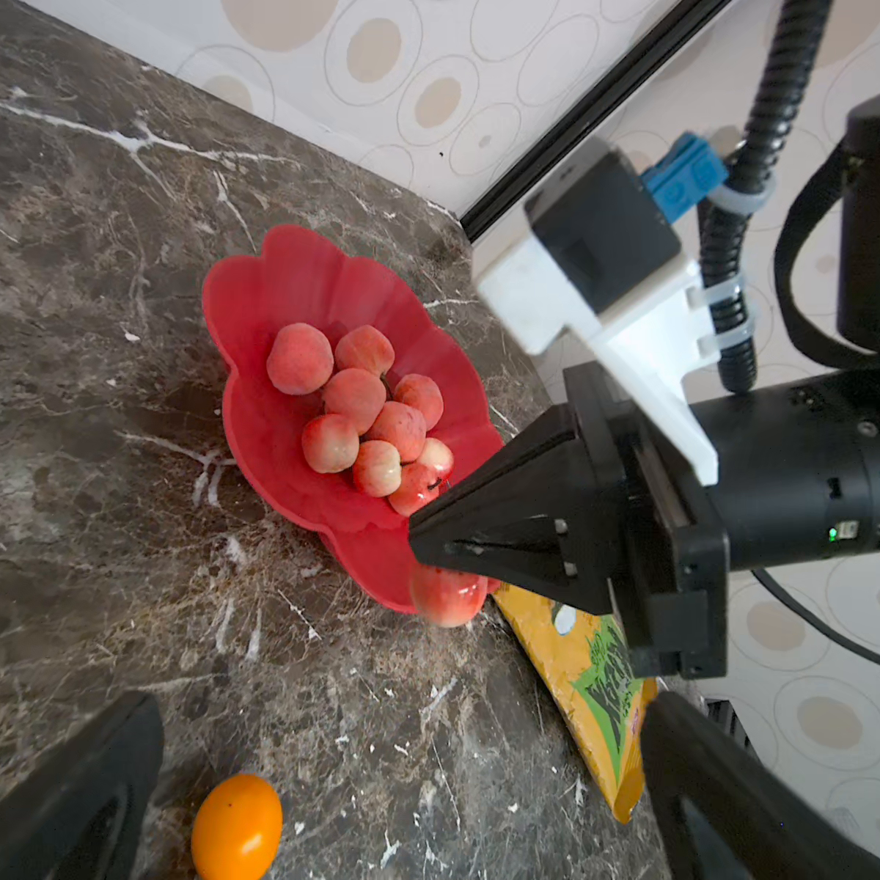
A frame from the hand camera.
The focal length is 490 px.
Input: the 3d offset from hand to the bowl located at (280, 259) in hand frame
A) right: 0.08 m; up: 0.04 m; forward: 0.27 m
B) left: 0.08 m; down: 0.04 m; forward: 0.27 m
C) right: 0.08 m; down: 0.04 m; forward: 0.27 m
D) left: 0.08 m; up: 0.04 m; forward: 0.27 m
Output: D)
